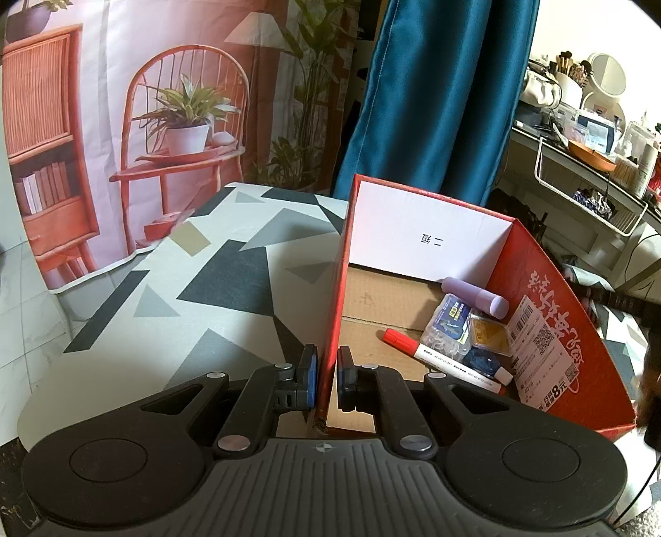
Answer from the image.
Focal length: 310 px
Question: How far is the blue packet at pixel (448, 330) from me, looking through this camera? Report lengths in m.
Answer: 0.309

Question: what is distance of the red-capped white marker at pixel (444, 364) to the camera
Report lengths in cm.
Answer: 29.0

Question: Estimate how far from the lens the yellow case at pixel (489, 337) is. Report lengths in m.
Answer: 0.303

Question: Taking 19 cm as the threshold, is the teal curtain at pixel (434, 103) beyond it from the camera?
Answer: Yes.

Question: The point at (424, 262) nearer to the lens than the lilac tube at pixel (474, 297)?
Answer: No.

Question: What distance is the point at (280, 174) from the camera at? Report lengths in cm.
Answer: 114.9

